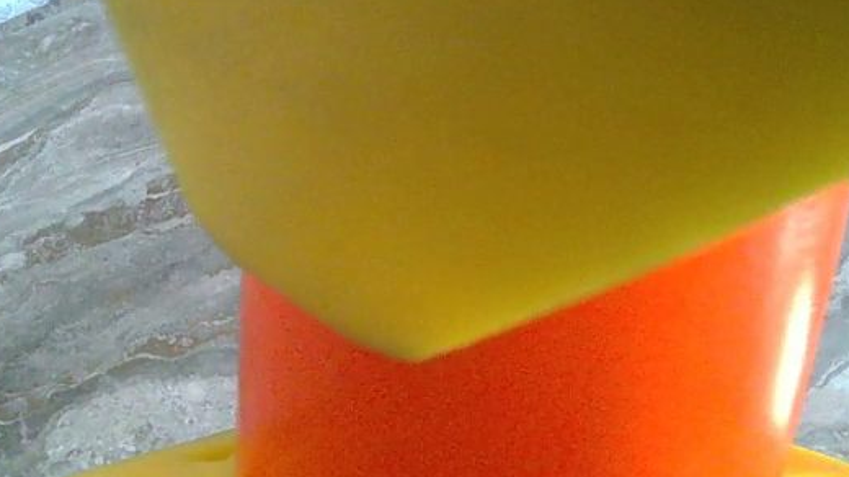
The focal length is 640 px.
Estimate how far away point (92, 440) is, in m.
0.287
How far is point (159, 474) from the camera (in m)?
0.071
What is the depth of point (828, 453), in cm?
32.0
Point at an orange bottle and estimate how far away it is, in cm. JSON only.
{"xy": [585, 459], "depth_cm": 5.1}
